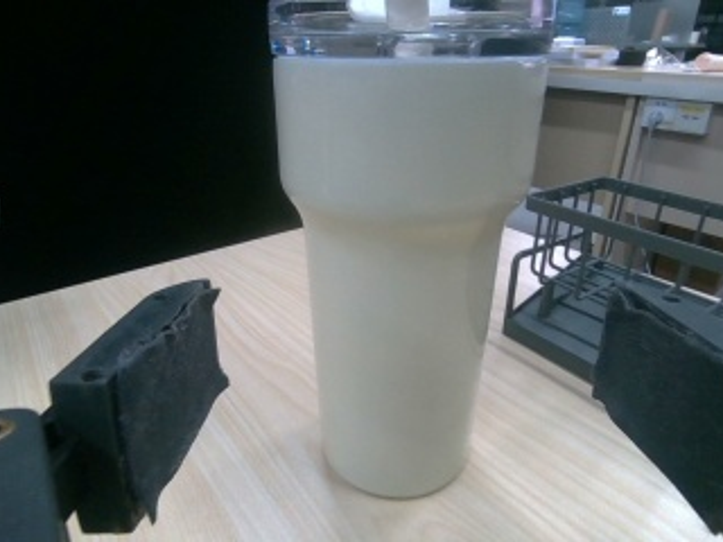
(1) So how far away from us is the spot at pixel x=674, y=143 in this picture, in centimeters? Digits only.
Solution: 147.2
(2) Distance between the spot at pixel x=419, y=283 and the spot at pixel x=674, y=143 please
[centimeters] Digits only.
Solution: 163.7
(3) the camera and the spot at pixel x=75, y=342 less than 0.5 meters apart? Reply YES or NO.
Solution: YES
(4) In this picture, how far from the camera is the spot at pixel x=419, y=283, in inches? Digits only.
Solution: 7.0
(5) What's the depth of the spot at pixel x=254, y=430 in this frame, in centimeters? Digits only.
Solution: 27.3
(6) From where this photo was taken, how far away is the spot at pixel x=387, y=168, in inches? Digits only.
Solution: 6.0
